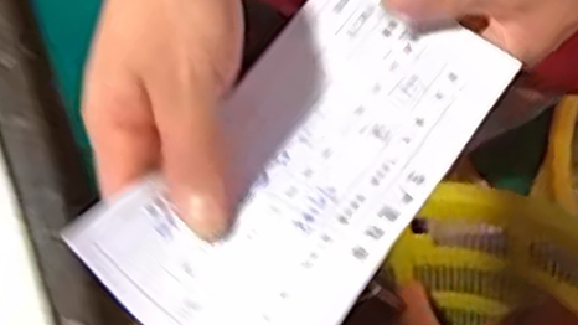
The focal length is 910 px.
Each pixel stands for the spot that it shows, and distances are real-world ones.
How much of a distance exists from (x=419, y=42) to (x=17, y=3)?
0.649ft

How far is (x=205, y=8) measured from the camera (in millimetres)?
340

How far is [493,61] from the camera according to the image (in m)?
0.421

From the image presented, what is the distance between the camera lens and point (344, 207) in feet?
1.212

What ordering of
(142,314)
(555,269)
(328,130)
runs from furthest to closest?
1. (555,269)
2. (328,130)
3. (142,314)

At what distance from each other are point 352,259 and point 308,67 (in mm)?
99

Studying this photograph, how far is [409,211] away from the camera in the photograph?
376mm

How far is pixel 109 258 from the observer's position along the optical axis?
32.3cm

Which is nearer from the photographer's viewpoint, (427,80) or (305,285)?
(305,285)

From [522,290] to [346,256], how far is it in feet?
1.629

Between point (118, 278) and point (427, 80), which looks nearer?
point (118, 278)

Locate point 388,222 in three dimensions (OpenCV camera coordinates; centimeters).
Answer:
(3.9, 2.4, 36.6)

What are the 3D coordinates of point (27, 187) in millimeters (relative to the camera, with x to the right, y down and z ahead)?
(-123, 12, 421)

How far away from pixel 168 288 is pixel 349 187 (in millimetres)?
93

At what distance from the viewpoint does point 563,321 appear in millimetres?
779

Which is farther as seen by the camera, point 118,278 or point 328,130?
point 328,130

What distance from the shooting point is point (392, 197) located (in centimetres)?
37.9

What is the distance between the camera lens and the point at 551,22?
0.407m

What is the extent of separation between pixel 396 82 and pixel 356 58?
21 millimetres

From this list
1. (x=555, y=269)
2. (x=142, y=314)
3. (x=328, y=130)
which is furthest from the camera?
(x=555, y=269)

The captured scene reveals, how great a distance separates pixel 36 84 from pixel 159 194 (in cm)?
12.5

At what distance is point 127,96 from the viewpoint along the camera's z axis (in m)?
0.334

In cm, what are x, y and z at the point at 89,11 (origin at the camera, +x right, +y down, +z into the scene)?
(-29.0, -21.9, 131.3)
